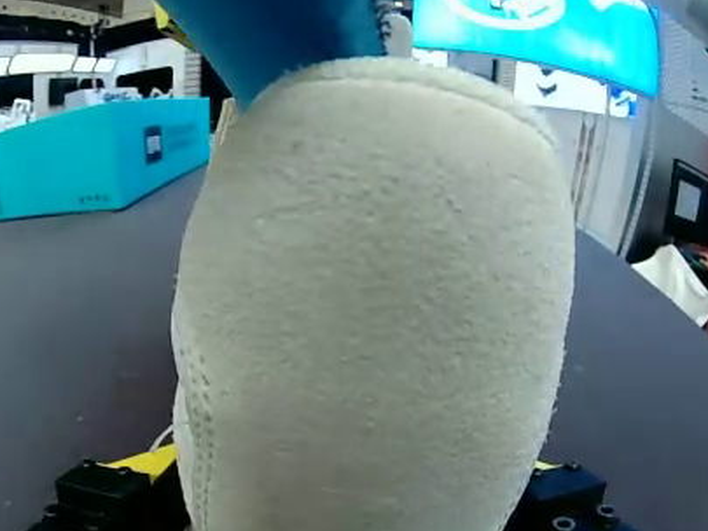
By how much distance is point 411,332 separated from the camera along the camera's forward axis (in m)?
0.047

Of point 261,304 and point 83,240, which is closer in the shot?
point 261,304

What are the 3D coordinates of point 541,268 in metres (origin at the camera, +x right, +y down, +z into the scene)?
(0.027, 0.000, 0.048)

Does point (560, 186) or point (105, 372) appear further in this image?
point (105, 372)

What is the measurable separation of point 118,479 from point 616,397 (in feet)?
0.757

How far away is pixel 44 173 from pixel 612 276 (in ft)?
2.325

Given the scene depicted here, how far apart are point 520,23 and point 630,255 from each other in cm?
128.2

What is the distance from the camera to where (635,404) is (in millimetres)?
158

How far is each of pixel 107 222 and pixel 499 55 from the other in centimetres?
147.6

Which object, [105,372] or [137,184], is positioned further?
[137,184]

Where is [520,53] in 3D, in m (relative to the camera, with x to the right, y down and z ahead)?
(0.655, -0.851, 1.178)

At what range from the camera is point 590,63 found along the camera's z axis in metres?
1.044

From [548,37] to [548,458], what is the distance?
1.539 metres

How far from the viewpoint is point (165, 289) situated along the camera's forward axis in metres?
0.230

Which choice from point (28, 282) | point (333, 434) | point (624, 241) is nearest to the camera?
point (333, 434)

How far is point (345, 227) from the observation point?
4.6 cm

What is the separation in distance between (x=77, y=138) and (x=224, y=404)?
47.2cm

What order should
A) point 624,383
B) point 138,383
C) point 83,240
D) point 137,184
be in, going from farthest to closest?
point 137,184 > point 83,240 > point 624,383 > point 138,383

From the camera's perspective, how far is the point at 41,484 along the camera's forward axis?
83mm

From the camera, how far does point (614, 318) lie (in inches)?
9.83

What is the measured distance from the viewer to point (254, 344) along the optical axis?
0.155 feet

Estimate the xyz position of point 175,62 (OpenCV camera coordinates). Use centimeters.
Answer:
(-254.4, -311.0, 442.8)

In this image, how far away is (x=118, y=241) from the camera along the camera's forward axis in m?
0.302
